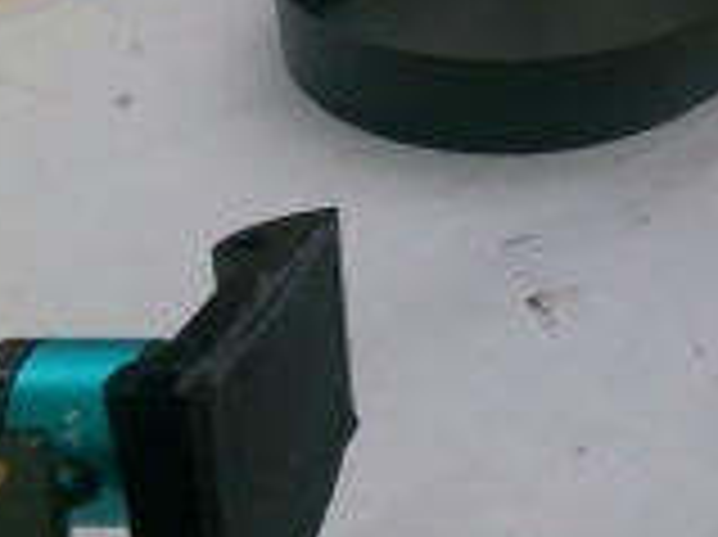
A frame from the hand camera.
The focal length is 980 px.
- point (69, 385) range from camera: 8.7 cm
- distance camera to point (517, 449): 19.4 cm
- distance camera to point (65, 11): 37.1 cm
- closest to lens, point (661, 187) or point (38, 24): point (661, 187)
- point (128, 101) depth value: 31.6 cm
- point (38, 24) to point (128, 101) straight line: 7.1 cm
- depth reading for point (164, 137): 29.9 cm
- point (164, 137) / point (69, 385) distance: 22.0 cm
